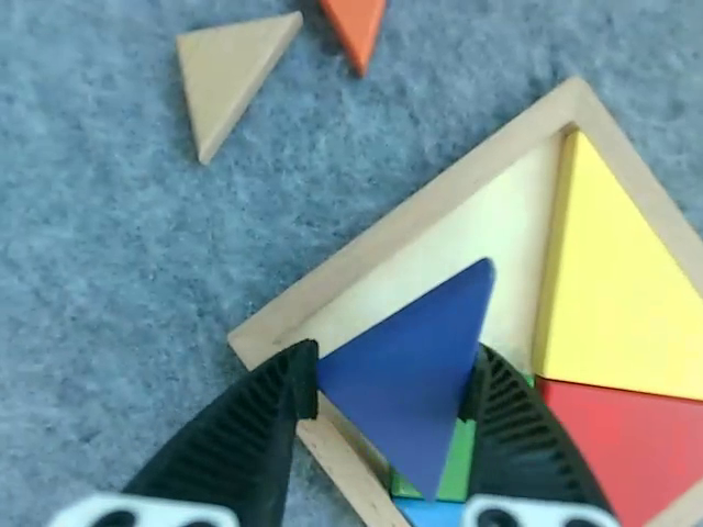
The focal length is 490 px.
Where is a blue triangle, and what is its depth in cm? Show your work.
Pixel: (397, 379)
Opposite edges: (344, 345), (467, 381)
Size in pixels = √((467 - 344)² + (381 - 345)²) = 128 px
True size ≈ 2.9 cm
Distance from the camera = focal length · true size / size in pixels = 490 · 2.9 / 128 = 11.1 cm
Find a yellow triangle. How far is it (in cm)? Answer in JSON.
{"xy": [227, 60], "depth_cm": 13.8}
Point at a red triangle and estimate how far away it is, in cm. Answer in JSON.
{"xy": [355, 19], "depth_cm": 13.8}
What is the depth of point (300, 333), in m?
0.145
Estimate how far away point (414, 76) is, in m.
0.149
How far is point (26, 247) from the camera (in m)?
0.142
